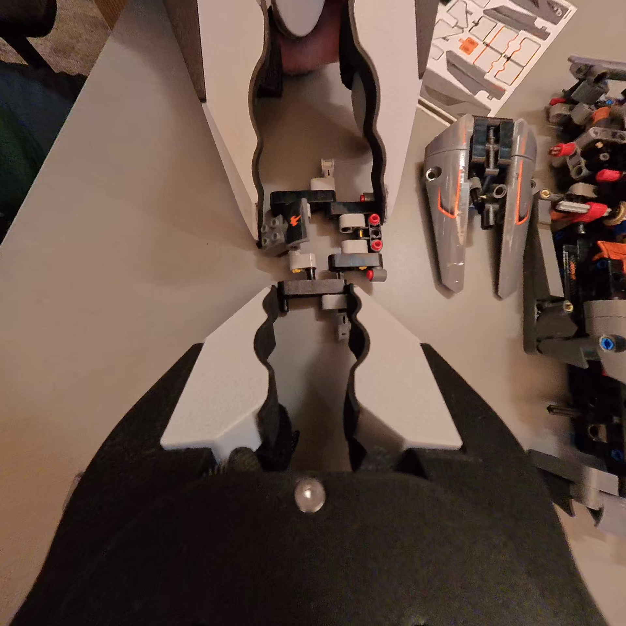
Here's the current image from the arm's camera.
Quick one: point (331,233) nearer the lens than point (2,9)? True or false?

true

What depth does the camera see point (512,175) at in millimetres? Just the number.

160

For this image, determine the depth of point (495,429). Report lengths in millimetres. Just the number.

65

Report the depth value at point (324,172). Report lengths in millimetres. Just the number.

162

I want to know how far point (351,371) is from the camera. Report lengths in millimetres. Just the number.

82

